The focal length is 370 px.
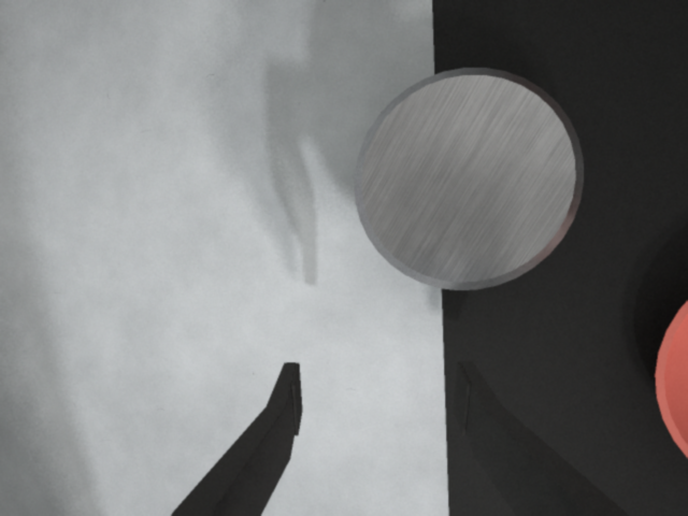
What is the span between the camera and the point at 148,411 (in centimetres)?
23.1

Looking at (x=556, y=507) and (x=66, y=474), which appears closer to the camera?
(x=556, y=507)

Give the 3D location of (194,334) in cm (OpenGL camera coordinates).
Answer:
(-8.8, -4.5, -21.7)

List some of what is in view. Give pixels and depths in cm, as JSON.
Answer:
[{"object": "can", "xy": [469, 178], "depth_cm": 14.0}]

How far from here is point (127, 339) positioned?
228 mm

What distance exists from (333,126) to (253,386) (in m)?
0.149

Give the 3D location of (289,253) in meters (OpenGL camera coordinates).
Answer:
(-0.029, 0.003, -0.198)

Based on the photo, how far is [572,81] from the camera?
0.521ft

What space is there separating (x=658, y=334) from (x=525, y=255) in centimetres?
8.1

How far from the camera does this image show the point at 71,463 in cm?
25.0

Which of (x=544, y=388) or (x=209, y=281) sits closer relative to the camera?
(x=544, y=388)

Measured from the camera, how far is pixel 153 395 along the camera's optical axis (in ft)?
0.749

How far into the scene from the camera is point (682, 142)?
0.152m

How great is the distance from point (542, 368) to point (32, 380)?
0.314 meters

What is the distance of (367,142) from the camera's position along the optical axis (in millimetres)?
149

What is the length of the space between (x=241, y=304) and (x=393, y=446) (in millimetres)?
112

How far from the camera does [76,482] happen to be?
251mm

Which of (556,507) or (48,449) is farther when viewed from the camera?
(48,449)
